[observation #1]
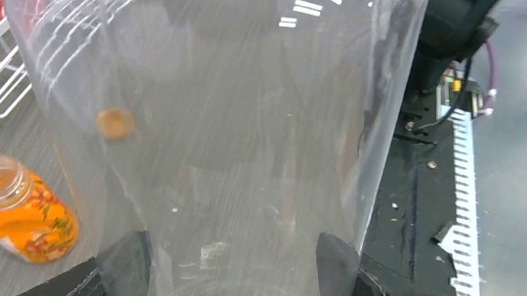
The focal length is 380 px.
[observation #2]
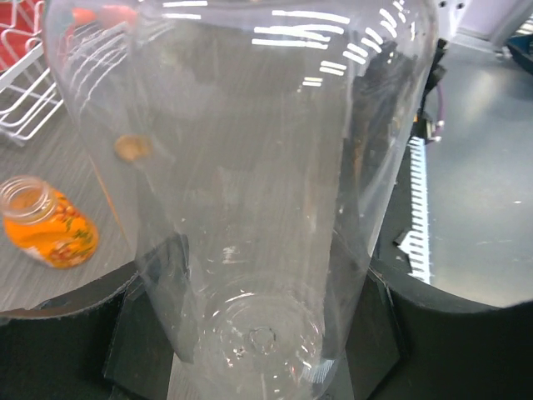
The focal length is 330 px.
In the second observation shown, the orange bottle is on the left.
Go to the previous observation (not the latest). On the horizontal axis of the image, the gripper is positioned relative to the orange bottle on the right.
